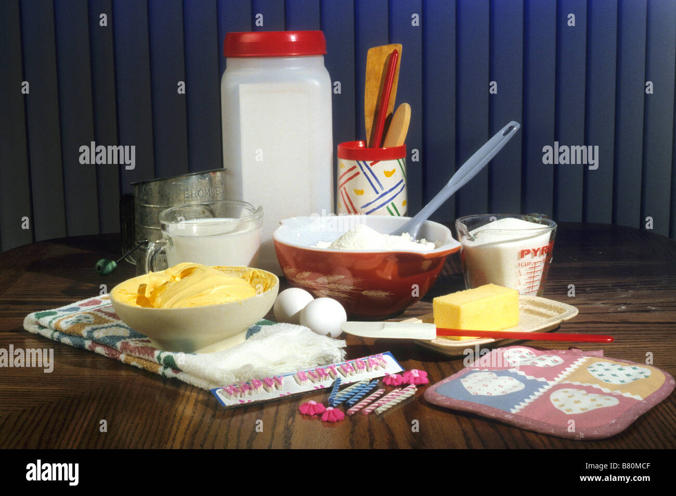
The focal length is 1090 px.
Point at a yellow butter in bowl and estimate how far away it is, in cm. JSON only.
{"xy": [191, 287], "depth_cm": 108.8}
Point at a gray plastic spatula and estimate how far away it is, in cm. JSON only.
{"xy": [460, 177], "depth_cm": 133.3}
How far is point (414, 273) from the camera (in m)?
1.192
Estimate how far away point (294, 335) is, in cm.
109.5
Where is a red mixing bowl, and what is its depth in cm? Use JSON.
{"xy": [360, 268], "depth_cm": 118.0}
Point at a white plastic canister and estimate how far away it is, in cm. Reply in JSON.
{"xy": [277, 126], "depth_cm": 136.9}
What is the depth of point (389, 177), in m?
1.377
